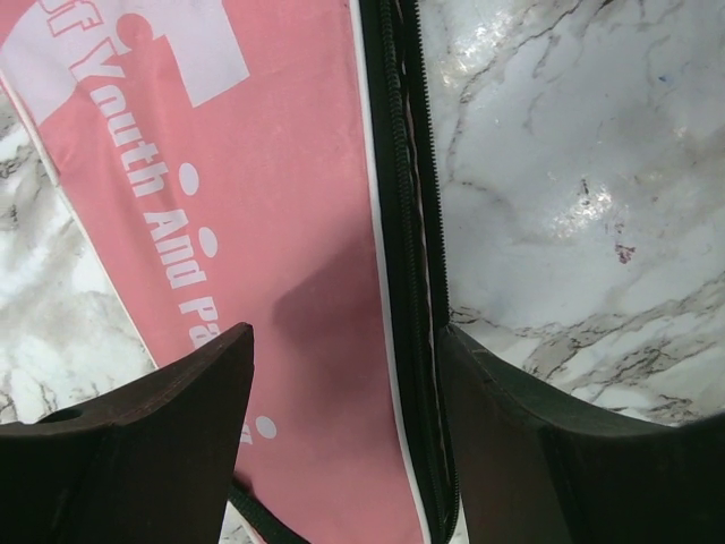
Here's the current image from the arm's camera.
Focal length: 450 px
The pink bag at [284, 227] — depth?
The distance from the camera to the pink bag at [284, 227] is 15.7 cm.
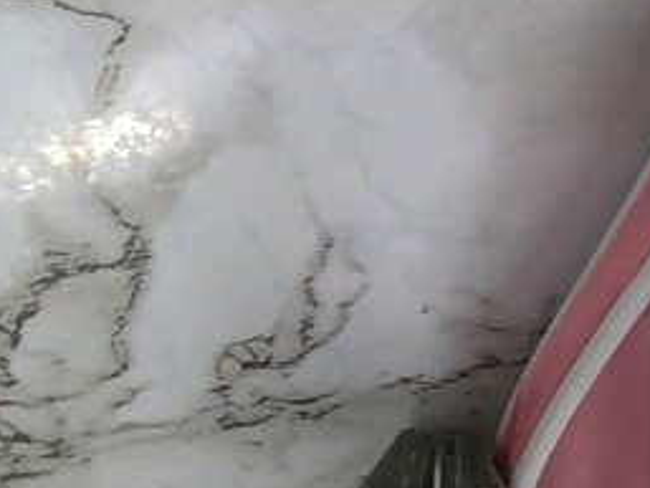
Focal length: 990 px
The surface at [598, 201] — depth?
The distance from the camera to the surface at [598, 201] is 12.8 cm.
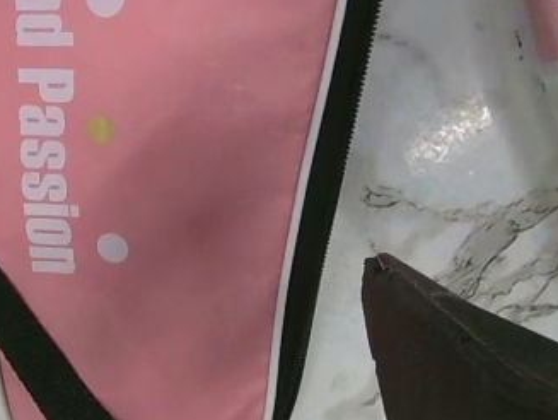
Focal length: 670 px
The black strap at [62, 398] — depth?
The distance from the camera to the black strap at [62, 398] is 22.2 cm.
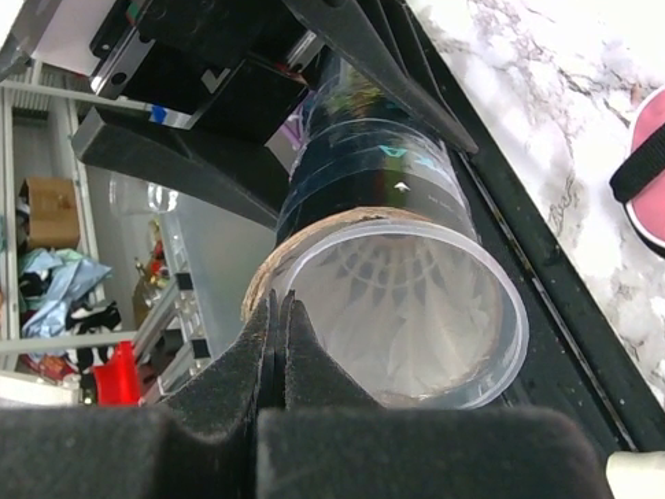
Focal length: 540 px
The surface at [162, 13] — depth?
The distance from the camera to the surface at [162, 13] is 17.7 cm.
